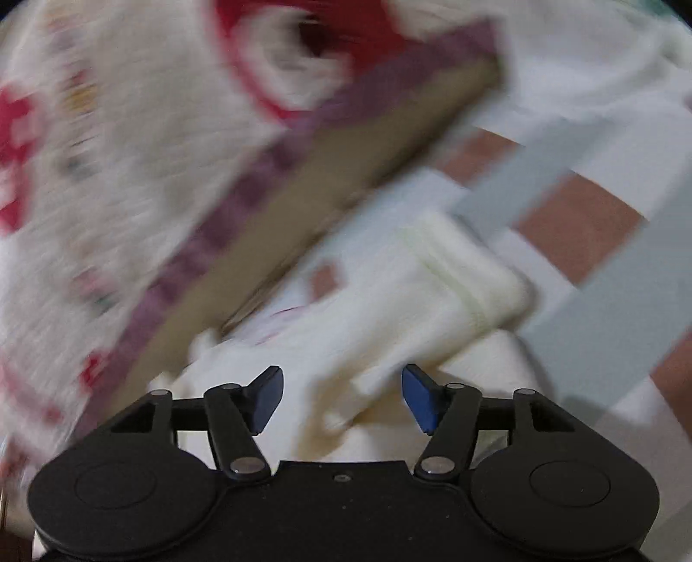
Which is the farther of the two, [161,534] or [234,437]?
[234,437]

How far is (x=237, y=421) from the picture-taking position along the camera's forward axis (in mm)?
76

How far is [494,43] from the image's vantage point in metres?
0.247

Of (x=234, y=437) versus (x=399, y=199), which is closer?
(x=234, y=437)

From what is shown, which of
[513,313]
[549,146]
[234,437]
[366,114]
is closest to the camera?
[234,437]

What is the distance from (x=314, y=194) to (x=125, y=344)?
14.61 inches

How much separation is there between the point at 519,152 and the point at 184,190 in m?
0.331

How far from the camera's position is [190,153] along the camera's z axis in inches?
11.41

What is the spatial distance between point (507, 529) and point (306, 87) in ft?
0.987

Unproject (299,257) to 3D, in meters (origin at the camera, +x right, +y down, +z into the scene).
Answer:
(-0.051, -0.052, 0.395)

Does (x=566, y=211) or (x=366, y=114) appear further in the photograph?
(x=366, y=114)

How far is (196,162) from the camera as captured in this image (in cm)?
29.8

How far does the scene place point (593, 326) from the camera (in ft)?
0.416

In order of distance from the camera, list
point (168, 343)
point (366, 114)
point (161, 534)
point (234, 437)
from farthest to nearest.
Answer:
point (168, 343), point (366, 114), point (234, 437), point (161, 534)

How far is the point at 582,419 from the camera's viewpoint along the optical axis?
11.0 cm

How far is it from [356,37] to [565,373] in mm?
312

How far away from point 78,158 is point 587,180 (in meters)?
0.485

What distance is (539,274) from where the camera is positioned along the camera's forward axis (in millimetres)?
164

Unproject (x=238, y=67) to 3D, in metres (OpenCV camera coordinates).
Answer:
(-0.096, -0.218, 0.236)

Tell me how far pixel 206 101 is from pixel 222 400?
11.97 inches

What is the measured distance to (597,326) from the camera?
125mm

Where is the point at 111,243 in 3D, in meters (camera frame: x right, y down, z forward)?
(-0.287, -0.071, 0.328)

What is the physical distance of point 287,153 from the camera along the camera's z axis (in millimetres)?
308
